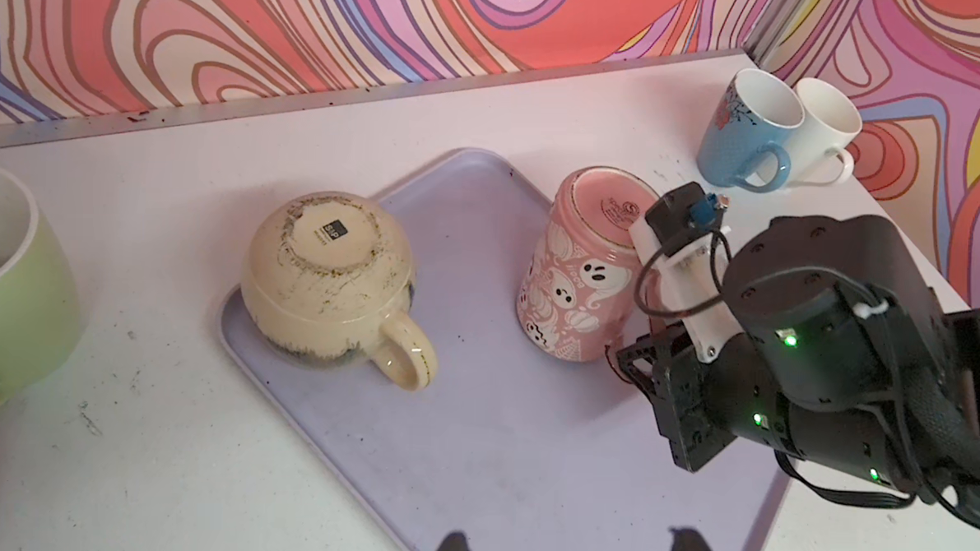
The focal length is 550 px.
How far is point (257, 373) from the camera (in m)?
0.354
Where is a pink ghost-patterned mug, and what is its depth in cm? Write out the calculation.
Position in the image: (578, 270)
Edges: (554, 356), (623, 170)
Apparent size = √((623 - 554)² + (356 - 170)²) = 198 px
Actual size ≈ 14.2 cm
Depth = focal length · actual size / apparent size = 550 · 14.2 / 198 = 39.4 cm
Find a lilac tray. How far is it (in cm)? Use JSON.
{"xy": [547, 452], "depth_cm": 38.9}
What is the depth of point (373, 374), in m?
0.377
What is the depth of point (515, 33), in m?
0.609
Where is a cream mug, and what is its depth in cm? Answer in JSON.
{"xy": [331, 270], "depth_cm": 31.3}
